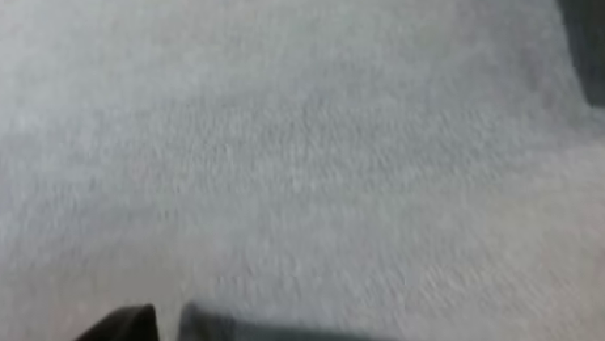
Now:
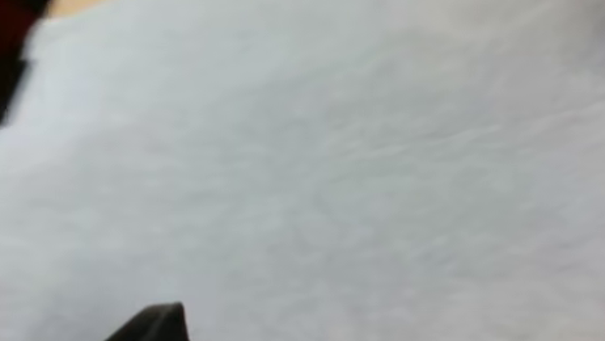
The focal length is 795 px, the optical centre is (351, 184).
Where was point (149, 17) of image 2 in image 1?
[50, 10]
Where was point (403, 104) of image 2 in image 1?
[340, 135]
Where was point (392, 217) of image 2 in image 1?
[335, 248]
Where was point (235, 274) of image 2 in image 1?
[174, 298]
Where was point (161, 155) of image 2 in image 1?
[80, 166]
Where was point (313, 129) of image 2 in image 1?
[247, 152]
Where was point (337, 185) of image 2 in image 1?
[276, 212]
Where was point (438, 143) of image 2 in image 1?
[377, 178]
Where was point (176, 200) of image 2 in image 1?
[101, 215]
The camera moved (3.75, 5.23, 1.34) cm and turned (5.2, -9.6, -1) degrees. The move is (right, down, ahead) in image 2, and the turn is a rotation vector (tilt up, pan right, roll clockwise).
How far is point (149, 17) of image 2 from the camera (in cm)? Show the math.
Same point in image 1: (50, 10)
Lens distortion: small
Without the rotation = (50, 10) rotated by (-5.2, 9.6, 1) degrees = (200, 87)
Parallax in y = 87 − 17 = 70 px
Pixels from centre = 87 − 184 = -97 px
Depth = (focal length × move down − pixels from centre × move ahead) / parallax = (795 × 5.23 − (-97) × 1.34) / 70 = (4157.85 − (-129.98)) / 70 = 4287.83 / 70 = 61.3 cm
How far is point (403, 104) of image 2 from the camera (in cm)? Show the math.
Same point in image 1: (340, 135)
Lens distortion: small
Without the rotation = (340, 135) rotated by (-5.2, 9.6, 1) degrees = (474, 208)
Parallax in y = 208 − 104 = 104 px
Pixels from centre = 208 − 184 = 24 px
Depth = (focal length × move down − pixels from centre × move ahead) / parallax = (795 × 5.23 − 24 × 1.34) / 104 = (4157.85 − 32.16) / 104 = 4125.69 / 104 = 39.7 cm
